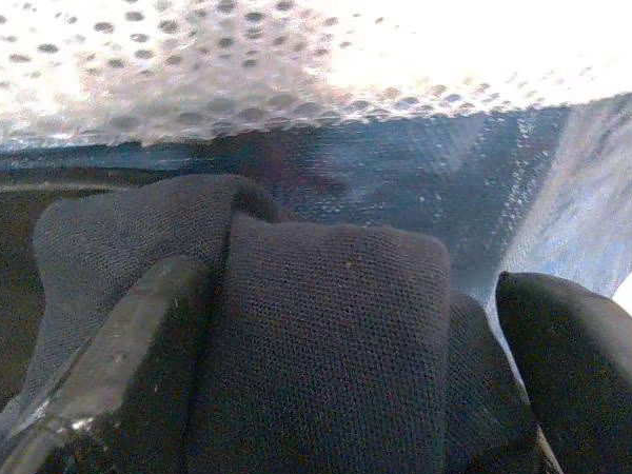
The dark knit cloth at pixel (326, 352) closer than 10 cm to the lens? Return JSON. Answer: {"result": true}
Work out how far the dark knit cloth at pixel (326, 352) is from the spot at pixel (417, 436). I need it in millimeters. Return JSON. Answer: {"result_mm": 20}
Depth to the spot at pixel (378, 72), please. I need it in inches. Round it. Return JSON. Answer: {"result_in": 4}
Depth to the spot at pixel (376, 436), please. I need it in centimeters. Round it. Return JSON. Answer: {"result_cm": 7}
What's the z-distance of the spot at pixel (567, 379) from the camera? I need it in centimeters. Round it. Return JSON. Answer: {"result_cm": 7}
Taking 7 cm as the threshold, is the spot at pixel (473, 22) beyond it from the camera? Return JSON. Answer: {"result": true}
